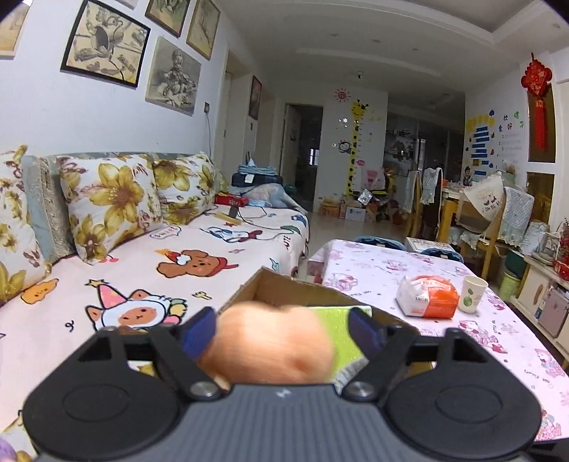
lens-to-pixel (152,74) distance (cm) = 108
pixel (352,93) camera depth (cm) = 345
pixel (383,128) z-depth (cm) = 355
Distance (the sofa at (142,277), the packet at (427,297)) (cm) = 69
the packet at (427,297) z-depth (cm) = 44
